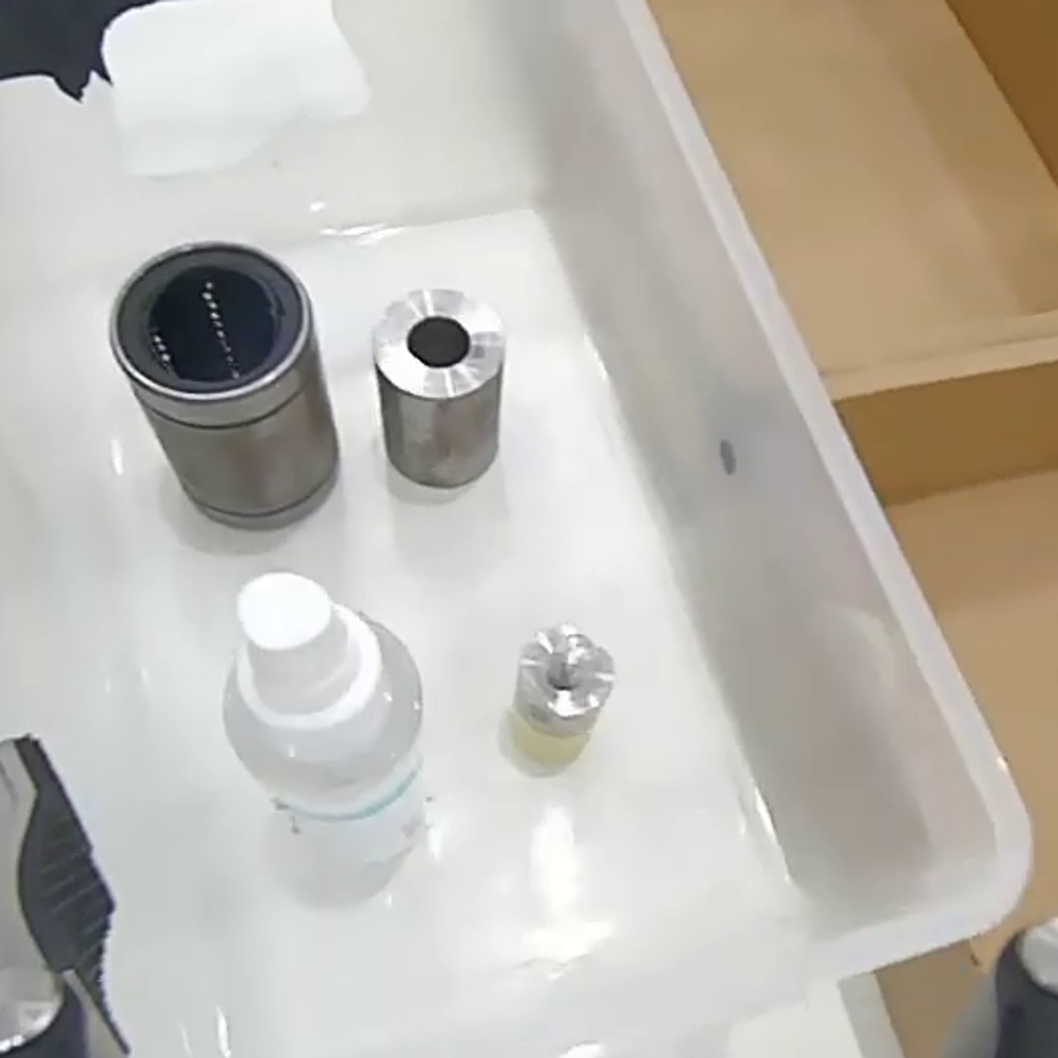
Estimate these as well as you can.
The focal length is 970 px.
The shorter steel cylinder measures 0.035 metres across.
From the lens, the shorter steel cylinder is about 0.274 metres away.
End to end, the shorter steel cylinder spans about 0.061 metres.
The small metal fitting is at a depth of 0.252 metres.
